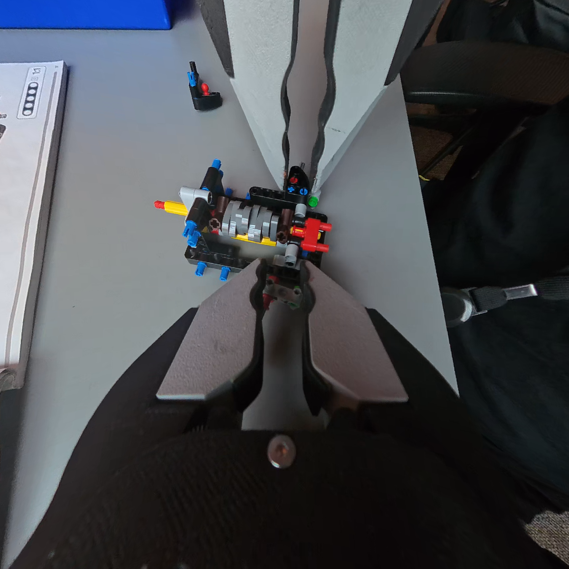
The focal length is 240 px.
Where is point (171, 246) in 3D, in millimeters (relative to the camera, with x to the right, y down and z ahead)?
(-79, -26, 167)

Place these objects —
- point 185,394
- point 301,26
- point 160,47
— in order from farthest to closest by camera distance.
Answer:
1. point 301,26
2. point 160,47
3. point 185,394

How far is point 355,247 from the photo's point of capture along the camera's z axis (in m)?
0.176

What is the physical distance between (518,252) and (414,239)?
0.242 feet

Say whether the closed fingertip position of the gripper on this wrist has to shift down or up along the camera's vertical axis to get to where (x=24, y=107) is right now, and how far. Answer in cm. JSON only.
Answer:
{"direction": "up", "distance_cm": 12.8}

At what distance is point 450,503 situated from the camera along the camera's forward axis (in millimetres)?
43

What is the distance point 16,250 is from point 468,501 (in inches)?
9.53

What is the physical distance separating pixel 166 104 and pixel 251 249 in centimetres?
16.0

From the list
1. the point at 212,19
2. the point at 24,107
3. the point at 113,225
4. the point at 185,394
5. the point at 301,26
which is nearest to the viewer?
the point at 185,394

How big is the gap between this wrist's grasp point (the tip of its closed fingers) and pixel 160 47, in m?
0.260

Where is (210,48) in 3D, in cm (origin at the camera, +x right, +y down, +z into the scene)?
(-7.4, -23.4, 23.7)

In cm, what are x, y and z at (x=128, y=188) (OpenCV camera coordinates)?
(-11.7, -7.3, 18.0)

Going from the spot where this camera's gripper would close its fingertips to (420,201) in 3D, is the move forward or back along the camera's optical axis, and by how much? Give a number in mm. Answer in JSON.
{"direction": "forward", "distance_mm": 41}

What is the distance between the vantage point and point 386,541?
0.039m

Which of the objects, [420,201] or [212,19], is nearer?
[212,19]

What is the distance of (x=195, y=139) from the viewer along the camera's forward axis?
199 millimetres

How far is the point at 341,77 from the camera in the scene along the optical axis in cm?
9.9

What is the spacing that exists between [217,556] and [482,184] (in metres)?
0.294

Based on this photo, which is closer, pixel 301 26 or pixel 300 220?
pixel 300 220

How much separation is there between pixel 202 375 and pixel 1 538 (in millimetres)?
151

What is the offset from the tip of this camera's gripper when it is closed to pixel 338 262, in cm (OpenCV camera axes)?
(3.9, -0.1, 2.0)

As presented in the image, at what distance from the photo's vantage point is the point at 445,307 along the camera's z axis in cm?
18.3

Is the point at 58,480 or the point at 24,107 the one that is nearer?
the point at 58,480

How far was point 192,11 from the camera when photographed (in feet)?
0.832

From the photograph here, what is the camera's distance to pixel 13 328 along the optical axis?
0.454ft

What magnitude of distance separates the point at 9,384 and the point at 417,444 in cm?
19.3

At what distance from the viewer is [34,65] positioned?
208 mm
